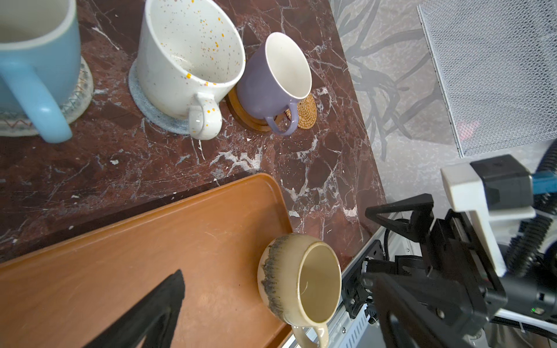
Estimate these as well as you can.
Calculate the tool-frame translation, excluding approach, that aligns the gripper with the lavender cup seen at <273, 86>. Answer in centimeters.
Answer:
left by 0.2 centimeters / up by 6.8 centimeters
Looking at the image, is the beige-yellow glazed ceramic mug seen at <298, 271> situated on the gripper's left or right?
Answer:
right
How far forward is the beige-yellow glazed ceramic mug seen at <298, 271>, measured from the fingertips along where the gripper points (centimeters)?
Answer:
~8.4 centimeters
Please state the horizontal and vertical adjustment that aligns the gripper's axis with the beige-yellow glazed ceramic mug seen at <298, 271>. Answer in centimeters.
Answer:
right by 2.5 centimeters / down by 9.7 centimeters
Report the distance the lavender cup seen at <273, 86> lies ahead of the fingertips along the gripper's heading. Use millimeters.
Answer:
~209 millimeters
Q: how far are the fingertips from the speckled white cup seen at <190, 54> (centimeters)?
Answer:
~27.0 centimeters
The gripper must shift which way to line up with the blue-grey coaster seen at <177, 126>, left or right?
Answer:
left
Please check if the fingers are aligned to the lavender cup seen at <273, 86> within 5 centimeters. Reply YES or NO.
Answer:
NO
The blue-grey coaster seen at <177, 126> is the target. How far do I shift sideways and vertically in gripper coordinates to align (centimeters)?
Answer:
left by 12.2 centimeters / up by 2.8 centimeters
